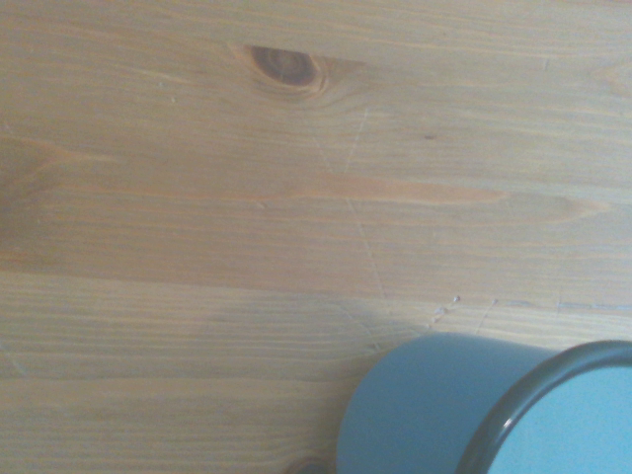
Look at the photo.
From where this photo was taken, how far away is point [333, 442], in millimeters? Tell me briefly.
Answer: 211 millimeters or so.
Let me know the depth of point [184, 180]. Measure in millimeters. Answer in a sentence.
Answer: I'd estimate 218 millimeters.
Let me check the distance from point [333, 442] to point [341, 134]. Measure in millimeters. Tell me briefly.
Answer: Close to 115 millimeters.
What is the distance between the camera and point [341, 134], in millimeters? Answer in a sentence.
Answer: It's 233 millimeters away.
